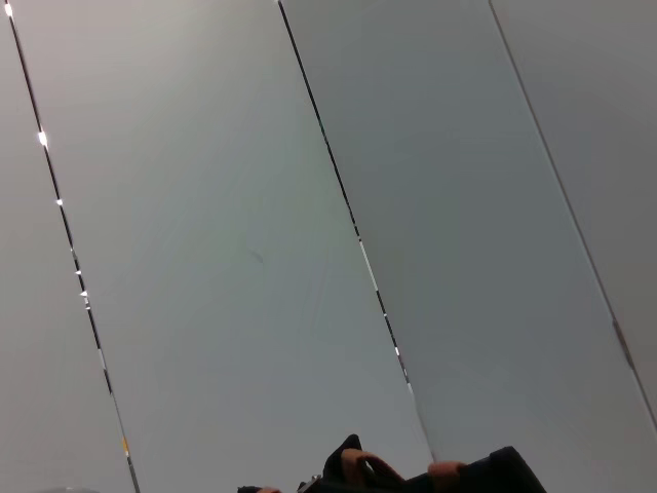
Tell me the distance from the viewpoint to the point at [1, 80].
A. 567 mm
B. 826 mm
B
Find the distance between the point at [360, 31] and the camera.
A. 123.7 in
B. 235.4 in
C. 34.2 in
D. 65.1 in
C
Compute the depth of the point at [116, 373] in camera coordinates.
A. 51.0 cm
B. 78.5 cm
B
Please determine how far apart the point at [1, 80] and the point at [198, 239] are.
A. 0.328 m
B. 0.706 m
A
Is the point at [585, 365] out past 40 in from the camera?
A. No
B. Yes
A
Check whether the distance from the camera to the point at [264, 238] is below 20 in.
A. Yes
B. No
B
